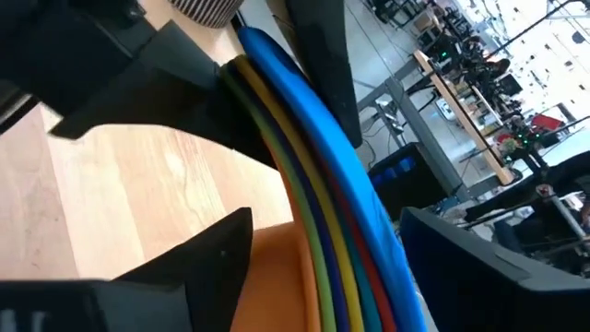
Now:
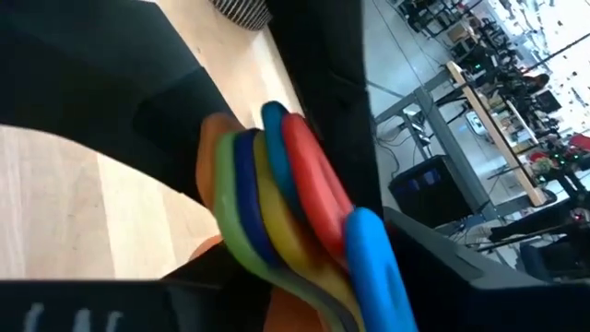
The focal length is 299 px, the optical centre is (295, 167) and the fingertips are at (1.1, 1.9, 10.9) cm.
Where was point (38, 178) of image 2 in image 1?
out of view
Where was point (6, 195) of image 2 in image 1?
out of view
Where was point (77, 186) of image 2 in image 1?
[33, 198]
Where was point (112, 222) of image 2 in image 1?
[76, 234]
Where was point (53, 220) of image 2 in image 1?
[8, 237]
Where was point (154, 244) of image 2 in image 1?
[123, 252]
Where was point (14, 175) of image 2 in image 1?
out of view
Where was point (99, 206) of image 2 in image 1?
[59, 219]
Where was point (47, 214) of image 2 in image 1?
[1, 231]
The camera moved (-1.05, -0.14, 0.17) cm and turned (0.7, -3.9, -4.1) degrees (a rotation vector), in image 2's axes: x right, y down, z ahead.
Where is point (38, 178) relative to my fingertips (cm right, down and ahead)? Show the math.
Match in image 1: out of view, so can't triangulate
Estimated depth ≈ 20.2 cm
Right of the camera ≈ -17.7 cm
Down from the camera ≈ 0.7 cm
Offset = (right, down, depth) − fingertips = (-17.7, 0.7, 20.2) − (1.1, 1.9, 10.9) = (-18.8, -1.2, 9.3) cm
Between the fingers? no
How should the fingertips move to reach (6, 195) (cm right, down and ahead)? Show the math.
Match in image 1: out of view, so can't triangulate
Estimated depth ≈ 18.8 cm
Right of the camera ≈ -18.4 cm
Down from the camera ≈ 1.8 cm
Offset = (right, down, depth) − fingertips = (-18.4, 1.8, 18.8) − (1.1, 1.9, 10.9) = (-19.5, -0.1, 7.9) cm
Between the fingers? no
